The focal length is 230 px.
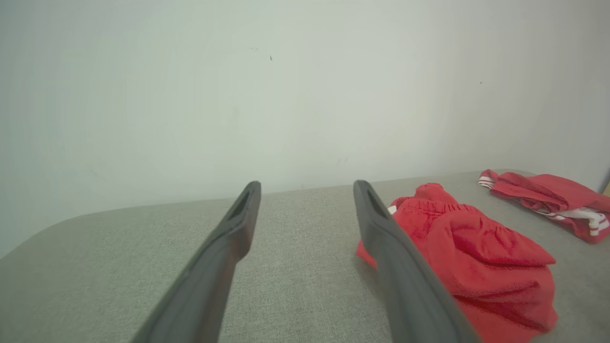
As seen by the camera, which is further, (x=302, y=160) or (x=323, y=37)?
(x=302, y=160)

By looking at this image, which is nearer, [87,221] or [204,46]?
[87,221]

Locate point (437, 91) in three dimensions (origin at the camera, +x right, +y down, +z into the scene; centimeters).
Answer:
(35.6, -24.5, 60.9)

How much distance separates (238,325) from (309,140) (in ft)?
1.49

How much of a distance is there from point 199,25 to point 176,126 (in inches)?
8.42

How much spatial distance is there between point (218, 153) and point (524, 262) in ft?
1.84

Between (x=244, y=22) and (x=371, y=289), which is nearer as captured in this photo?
(x=371, y=289)

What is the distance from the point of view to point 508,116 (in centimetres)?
68.9

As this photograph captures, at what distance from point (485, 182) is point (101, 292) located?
650 mm

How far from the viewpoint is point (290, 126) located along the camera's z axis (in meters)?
0.56

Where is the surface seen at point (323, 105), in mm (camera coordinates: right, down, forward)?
(45, -189, 561)

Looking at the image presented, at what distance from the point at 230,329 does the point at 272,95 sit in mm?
466

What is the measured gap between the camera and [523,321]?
0.19m

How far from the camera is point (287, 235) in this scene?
0.32 m

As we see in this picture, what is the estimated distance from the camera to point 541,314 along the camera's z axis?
0.19 meters

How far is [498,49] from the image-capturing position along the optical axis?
0.59m

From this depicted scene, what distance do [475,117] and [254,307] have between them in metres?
0.78

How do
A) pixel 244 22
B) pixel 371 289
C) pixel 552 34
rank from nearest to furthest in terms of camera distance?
1. pixel 371 289
2. pixel 244 22
3. pixel 552 34

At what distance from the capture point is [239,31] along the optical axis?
465 mm

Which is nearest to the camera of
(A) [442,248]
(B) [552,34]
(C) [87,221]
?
(A) [442,248]

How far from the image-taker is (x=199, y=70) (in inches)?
18.82

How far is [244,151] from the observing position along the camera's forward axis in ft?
1.85

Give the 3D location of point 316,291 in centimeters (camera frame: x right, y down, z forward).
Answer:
(1.2, 11.5, 23.9)
